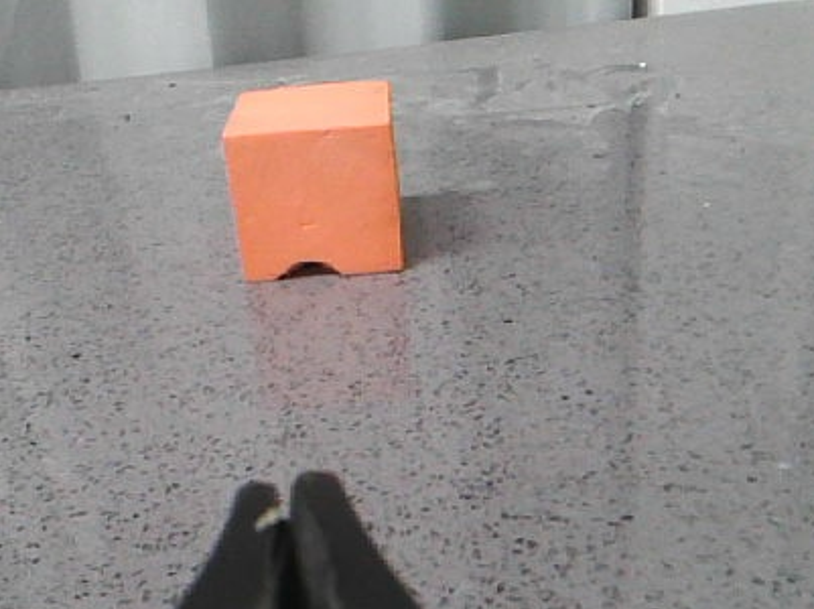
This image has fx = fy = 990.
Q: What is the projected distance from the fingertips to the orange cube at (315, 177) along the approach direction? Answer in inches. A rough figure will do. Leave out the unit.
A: 10
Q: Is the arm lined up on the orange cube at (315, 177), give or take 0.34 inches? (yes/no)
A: no
